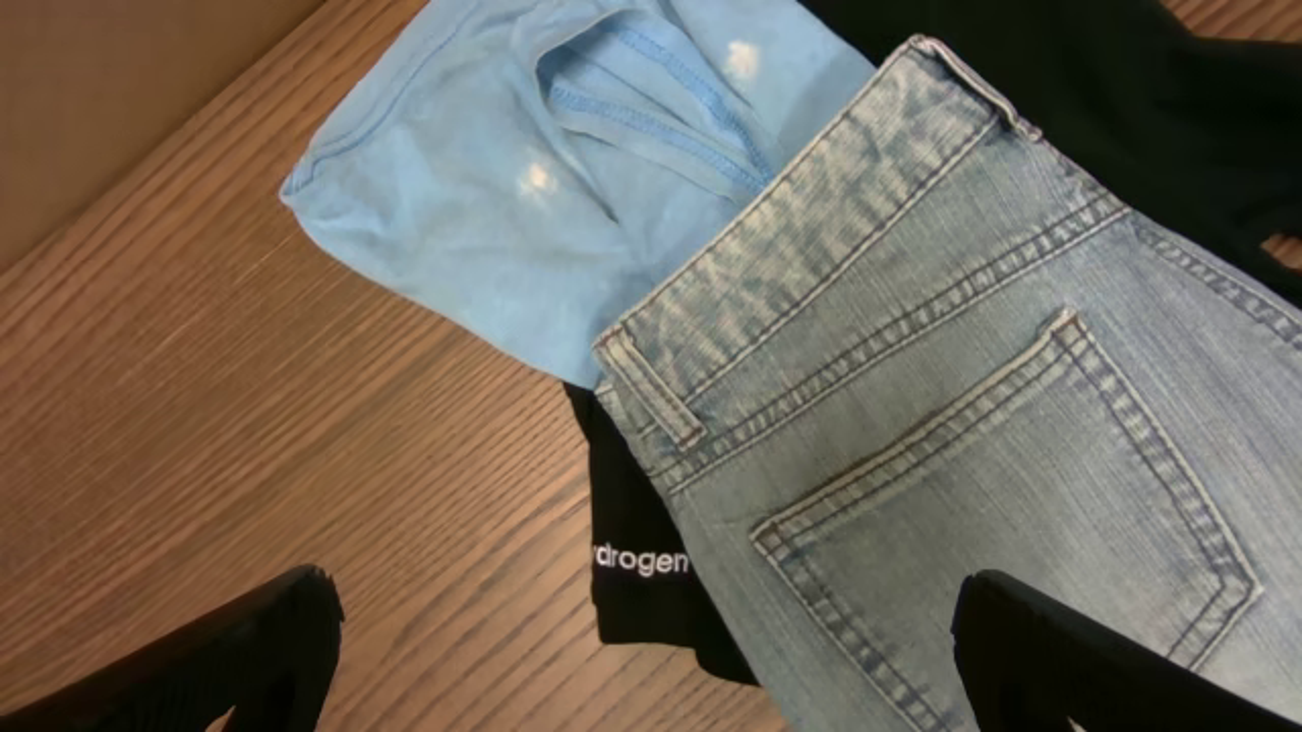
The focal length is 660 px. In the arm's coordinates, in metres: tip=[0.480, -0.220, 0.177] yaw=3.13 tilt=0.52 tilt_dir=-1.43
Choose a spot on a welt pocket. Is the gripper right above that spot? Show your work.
Welt pocket: at (1038, 486)
Where the gripper would land: (681, 494)
Error right in the picture ≈ 0.120 m
Error up in the picture ≈ 0.006 m
Picture right, in the arm's axes = (cos(yaw), sin(yaw)) = (cos(3.13), sin(3.13)) = (-1.000, 0.012)
Picture up, in the arm's axes = (-sin(yaw), cos(yaw)) = (-0.012, -1.000)
Move = error right × picture right + error up × picture up = 0.120 × (-1.000, 0.012) + 0.006 × (-0.012, -1.000) = (-0.120, -0.005) m
New position = tip + move = (0.480, -0.220) + (-0.120, -0.005) = (0.360, -0.225) m
Length of the move = √((-0.120)² + (-0.005)²) = 0.120 m
Lined up (within 0.02 m)? 0.120 ≥ 0.02, so no
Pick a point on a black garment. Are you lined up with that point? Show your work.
Black garment: at (654, 602)
Where the gripper would land: (681, 494)
Error right in the picture ≈ -0.010 m
Error up in the picture ≈ -0.044 m
Picture right, in the arm's axes = (cos(yaw), sin(yaw)) = (cos(3.13), sin(3.13)) = (-1.000, 0.012)
Picture up, in the arm's axes = (-sin(yaw), cos(yaw)) = (-0.012, -1.000)
Move = error right × picture right + error up × picture up = -0.010 × (-1.000, 0.012) + (-0.044) × (-0.012, -1.000) = (0.011, 0.044) m
New position = tip + move = (0.480, -0.220) + (0.011, 0.044) = (0.491, -0.176) m
Length of the move = √(0.011² + 0.044²) = 0.045 m
Lined up (within 0.02 m)? 0.045 ≥ 0.02, so no
